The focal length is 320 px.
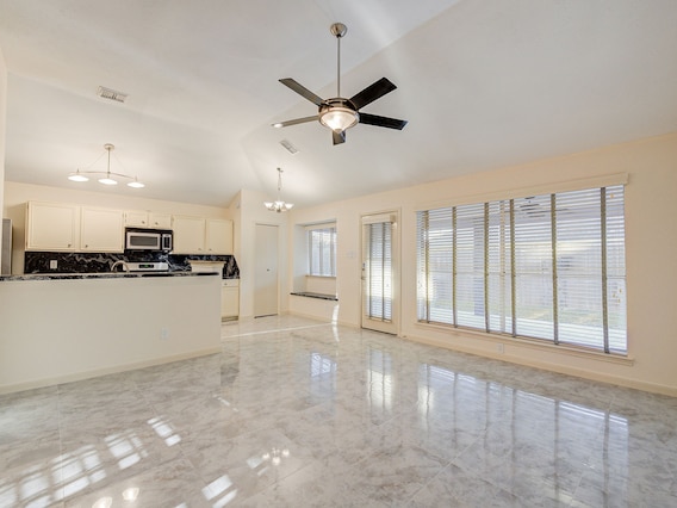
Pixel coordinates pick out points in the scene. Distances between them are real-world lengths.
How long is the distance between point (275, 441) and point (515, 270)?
3485mm

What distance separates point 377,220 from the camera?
586 centimetres

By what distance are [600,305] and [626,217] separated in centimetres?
98

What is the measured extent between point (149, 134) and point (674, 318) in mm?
6872

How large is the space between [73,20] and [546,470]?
5.00 meters

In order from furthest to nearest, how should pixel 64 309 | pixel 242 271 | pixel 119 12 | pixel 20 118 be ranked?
pixel 242 271, pixel 20 118, pixel 64 309, pixel 119 12

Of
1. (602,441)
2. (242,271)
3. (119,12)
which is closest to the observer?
(602,441)

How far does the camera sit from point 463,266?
15.3 feet

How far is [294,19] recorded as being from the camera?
109 inches

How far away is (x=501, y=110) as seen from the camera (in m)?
3.34

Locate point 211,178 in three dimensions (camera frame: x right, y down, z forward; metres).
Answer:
(-2.54, -1.52, 6.50)

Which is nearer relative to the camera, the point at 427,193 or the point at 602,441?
the point at 602,441

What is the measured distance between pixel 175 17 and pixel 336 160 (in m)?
2.86

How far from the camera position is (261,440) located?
91.6 inches

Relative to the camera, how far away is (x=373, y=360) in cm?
421

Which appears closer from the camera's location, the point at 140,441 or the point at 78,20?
the point at 140,441

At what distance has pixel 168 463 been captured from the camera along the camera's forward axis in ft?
6.78

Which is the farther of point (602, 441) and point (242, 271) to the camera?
point (242, 271)

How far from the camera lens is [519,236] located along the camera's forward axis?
4.11m

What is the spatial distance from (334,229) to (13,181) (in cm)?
579

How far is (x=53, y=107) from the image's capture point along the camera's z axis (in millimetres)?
4189

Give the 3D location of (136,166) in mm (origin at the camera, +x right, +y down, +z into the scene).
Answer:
(-3527, -1533, 5695)

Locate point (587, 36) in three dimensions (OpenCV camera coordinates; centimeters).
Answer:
(194, -169, 248)
